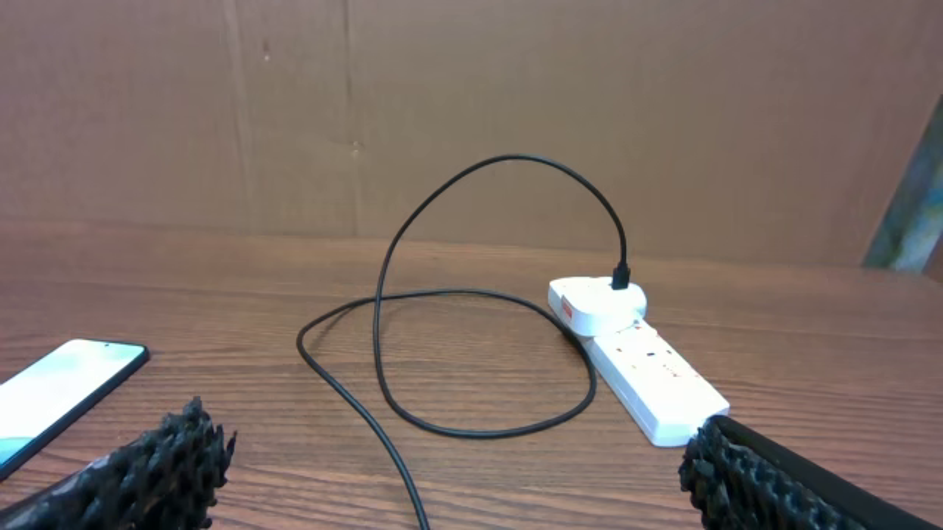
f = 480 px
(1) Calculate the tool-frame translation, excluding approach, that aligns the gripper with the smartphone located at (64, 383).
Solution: Move 30.3 centimetres left and 15.8 centimetres down.
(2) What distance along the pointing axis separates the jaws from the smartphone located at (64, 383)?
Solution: 21.1 centimetres along the approach axis.
